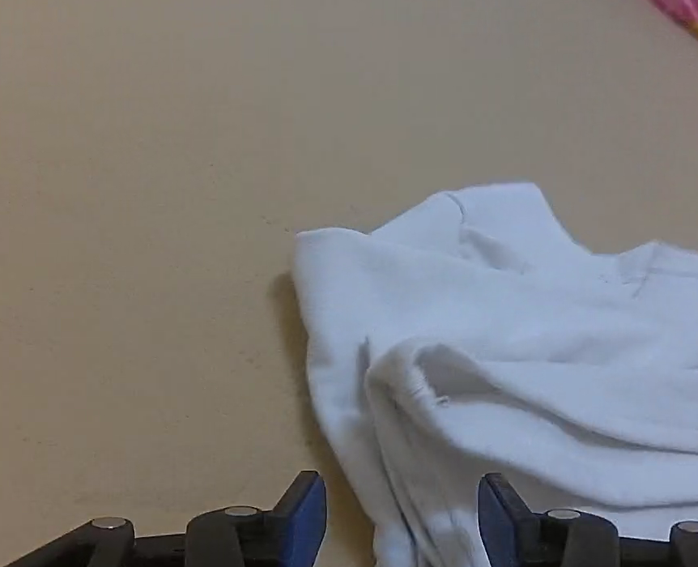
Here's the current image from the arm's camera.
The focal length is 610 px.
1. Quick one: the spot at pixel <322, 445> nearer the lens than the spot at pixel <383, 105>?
yep
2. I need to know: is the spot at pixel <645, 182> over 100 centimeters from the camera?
nope
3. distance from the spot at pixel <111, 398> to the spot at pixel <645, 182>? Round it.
46 centimeters
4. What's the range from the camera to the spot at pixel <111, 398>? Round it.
23 centimeters
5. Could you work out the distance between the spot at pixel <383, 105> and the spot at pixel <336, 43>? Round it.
10 centimeters
